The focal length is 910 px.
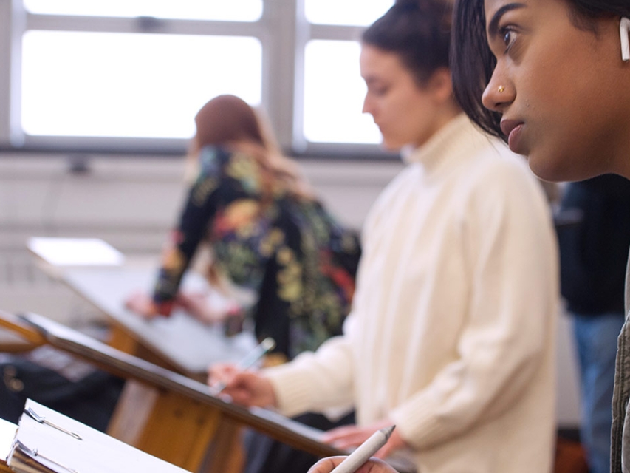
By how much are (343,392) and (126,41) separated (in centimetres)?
281

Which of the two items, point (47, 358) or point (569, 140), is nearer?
point (569, 140)

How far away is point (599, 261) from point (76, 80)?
266cm

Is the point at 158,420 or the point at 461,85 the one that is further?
the point at 158,420

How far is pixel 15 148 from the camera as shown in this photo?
3.95 meters

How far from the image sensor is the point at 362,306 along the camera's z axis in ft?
5.53

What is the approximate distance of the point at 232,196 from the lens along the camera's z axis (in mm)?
2517

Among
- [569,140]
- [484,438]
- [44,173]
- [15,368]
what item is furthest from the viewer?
[44,173]

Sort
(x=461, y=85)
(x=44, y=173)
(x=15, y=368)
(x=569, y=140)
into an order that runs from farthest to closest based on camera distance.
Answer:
(x=44, y=173)
(x=15, y=368)
(x=461, y=85)
(x=569, y=140)

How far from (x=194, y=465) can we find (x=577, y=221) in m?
1.25

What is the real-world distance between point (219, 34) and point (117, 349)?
194 cm

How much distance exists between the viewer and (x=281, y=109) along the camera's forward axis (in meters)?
4.14

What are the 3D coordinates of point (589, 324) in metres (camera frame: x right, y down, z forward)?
(0.76, 0.24, 2.46)

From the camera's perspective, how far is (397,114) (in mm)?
1551

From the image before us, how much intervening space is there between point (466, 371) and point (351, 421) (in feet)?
2.59

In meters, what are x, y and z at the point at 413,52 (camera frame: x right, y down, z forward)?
(0.17, -0.31, 1.52)

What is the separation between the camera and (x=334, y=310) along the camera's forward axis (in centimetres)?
235

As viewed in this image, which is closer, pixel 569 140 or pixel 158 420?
pixel 569 140

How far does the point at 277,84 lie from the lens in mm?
4133

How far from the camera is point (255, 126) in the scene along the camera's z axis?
278cm

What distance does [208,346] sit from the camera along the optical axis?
2.31 metres

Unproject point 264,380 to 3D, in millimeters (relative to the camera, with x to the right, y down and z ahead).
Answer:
(-87, 252, 1609)

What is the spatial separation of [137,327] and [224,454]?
0.39 metres
